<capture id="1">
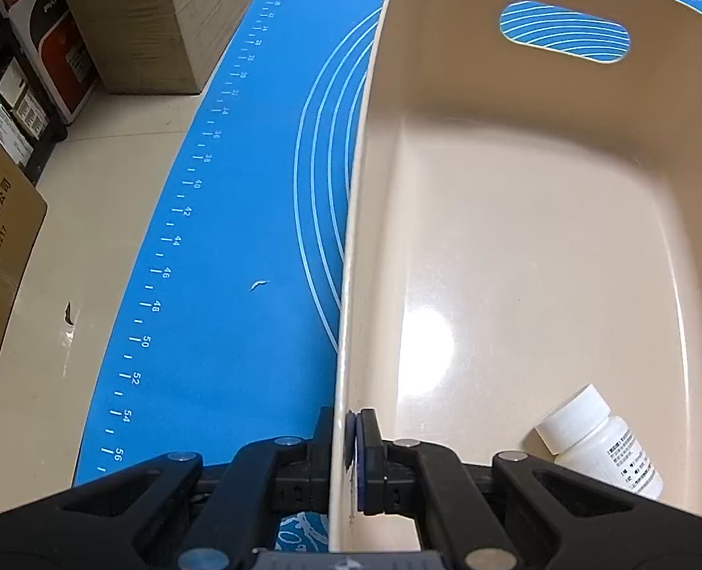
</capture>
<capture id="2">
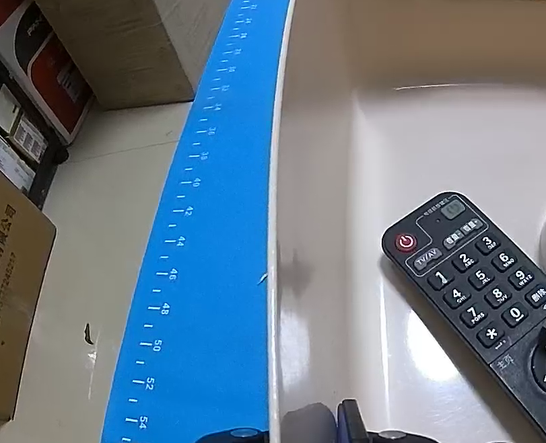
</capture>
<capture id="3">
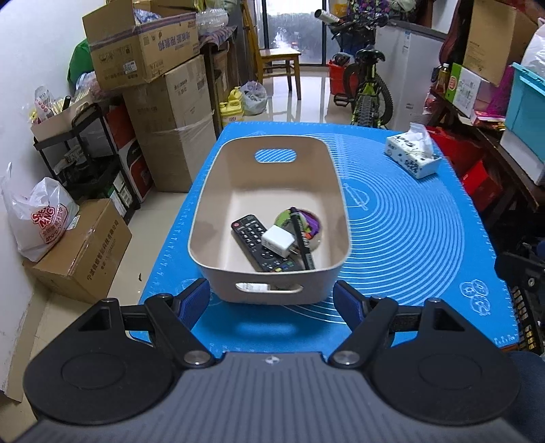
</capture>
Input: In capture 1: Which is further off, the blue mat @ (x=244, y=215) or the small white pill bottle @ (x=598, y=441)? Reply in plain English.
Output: It would be the blue mat.
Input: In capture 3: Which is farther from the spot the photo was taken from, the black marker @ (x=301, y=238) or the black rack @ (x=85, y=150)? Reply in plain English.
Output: The black rack is further away.
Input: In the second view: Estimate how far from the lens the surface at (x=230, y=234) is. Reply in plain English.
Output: It's 26.3 centimetres away.
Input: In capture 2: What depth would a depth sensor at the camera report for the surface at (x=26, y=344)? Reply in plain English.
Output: The depth is 79.9 centimetres.
